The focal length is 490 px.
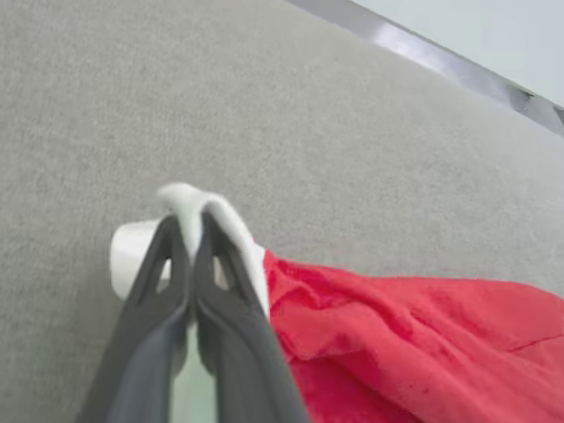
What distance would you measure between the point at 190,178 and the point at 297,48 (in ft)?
0.593

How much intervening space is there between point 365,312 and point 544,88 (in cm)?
162.2

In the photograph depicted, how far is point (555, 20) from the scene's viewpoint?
137.3cm

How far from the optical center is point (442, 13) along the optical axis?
1292 mm

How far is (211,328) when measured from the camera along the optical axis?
78 millimetres

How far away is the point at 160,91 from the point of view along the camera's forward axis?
25.4cm

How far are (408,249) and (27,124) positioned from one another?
232 mm

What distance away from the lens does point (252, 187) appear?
26.0 cm

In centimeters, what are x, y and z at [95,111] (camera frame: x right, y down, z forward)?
(-8.9, -4.9, 22.0)

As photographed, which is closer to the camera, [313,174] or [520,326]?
[313,174]

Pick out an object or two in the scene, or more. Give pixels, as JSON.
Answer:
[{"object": "white cloth", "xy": [190, 208]}]

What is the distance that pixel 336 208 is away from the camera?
29.5 centimetres

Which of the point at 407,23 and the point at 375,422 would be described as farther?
the point at 407,23

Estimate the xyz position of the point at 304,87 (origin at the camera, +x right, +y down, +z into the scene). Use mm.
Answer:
(15, -86, 344)

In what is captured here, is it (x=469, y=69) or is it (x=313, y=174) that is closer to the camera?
(x=313, y=174)

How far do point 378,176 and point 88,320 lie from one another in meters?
0.223

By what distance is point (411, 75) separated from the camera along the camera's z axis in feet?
1.568

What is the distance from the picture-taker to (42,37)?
222 mm
